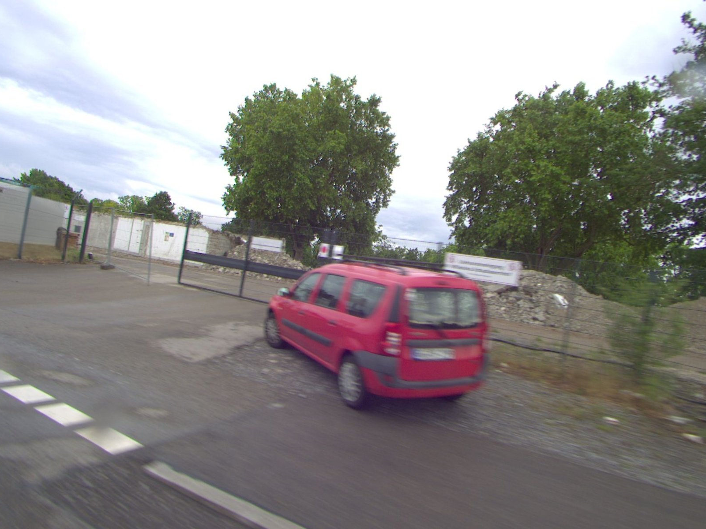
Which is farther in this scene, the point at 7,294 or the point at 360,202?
the point at 360,202

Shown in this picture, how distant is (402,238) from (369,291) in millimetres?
1870

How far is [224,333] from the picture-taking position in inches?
320

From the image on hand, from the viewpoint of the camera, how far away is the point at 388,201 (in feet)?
185

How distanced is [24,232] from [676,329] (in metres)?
18.5

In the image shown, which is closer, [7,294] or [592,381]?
[592,381]

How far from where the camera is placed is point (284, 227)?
2439 inches

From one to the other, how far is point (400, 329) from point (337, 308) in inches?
80.9

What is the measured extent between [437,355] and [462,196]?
39891 millimetres

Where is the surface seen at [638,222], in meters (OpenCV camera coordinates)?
(22.64, -3.19, 34.47)

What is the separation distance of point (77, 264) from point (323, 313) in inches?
506

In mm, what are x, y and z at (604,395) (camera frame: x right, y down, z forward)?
(3836, 1924, 6562)

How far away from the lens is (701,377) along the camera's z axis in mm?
7808

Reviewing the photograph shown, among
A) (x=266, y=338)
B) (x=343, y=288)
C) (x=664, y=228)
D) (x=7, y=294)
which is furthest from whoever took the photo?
(x=664, y=228)

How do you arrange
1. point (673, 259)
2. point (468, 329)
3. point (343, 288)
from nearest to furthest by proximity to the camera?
point (468, 329) → point (343, 288) → point (673, 259)

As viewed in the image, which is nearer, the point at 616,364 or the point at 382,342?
the point at 382,342

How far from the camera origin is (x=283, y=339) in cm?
740

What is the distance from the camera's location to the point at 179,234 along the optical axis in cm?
2894

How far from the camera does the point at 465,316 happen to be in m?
5.54

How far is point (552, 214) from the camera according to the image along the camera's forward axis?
1380 inches

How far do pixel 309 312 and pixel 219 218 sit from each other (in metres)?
7.43

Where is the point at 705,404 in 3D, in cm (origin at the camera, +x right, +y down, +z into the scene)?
(499, 190, 608)

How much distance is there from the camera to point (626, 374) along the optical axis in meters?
7.00
